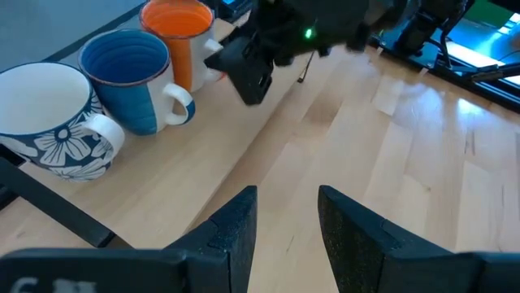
Query: Between the orange mug near (177, 19) and the white flowered mug near (58, 131), which would min() with key set to pixel x return, the white flowered mug near (58, 131) or the orange mug near (177, 19)?
[A] the orange mug
[B] the white flowered mug
Result: B
Query: Suppose the orange mug near (177, 19) and the white flowered mug near (58, 131) swapped spots. In the image, which side of the white flowered mug near (58, 131) would the orange mug near (177, 19) then be on: right or left?
[A] right
[B] left
Result: B
Query: The wooden board near (147, 198) would linger in the frame longest under a pan in which direction, right or left?
[A] right
[B] left
Result: B
Query: Which sideways direction, right or left, would not bring the gripper nearer to the blue mug near (125, 63) as the camera sees it?
[A] left
[B] right
Result: B
